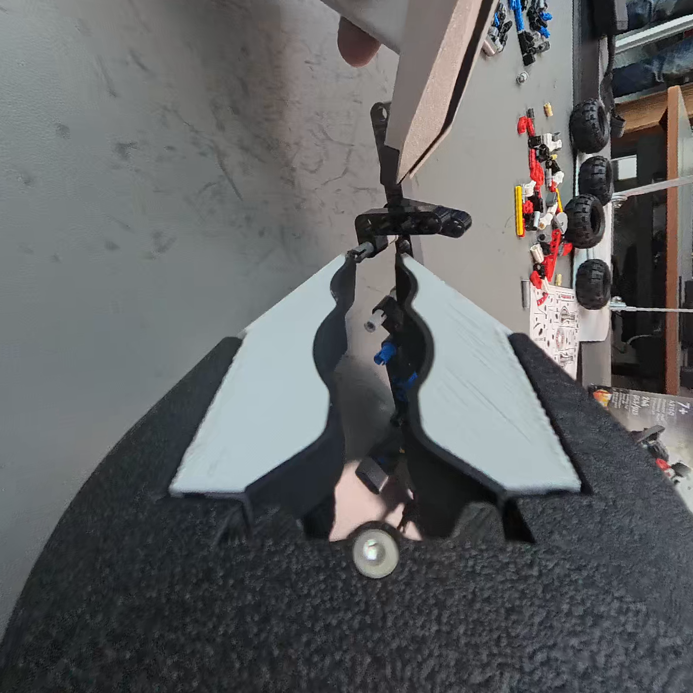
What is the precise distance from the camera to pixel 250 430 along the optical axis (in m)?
0.077

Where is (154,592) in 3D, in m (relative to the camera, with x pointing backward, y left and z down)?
(-0.054, 0.023, 0.029)

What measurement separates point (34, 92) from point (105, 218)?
0.034m

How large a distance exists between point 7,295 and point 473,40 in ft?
0.506

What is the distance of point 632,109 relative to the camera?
1.939 metres

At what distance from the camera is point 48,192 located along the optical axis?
10.8 cm

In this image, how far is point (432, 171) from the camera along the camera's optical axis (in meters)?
0.224

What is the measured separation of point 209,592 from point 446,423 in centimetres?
4.4

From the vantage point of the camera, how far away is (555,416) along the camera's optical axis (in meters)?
0.074

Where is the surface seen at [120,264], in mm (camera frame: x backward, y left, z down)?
(-121, 66, -25)

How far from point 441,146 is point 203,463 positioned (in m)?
0.228

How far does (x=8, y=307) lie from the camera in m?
0.106

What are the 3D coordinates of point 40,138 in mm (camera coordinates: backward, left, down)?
(-105, 79, -55)

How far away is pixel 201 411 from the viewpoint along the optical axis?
0.081 m

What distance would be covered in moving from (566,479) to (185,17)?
168mm

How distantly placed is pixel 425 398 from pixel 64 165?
113 millimetres

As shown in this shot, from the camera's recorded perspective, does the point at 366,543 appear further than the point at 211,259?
No

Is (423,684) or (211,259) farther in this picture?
(211,259)

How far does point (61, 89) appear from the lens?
0.348ft

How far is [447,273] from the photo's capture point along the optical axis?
9.57 inches
